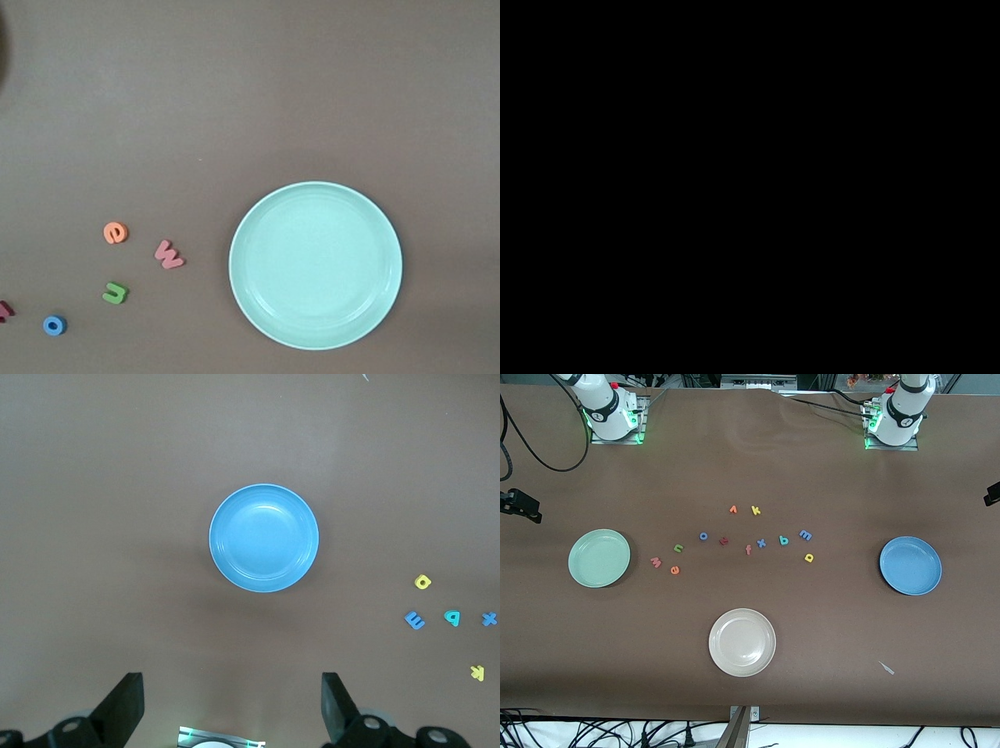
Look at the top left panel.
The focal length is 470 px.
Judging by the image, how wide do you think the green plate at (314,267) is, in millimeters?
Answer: Approx. 200 mm.
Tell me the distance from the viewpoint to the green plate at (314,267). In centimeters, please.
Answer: Approx. 56 cm.
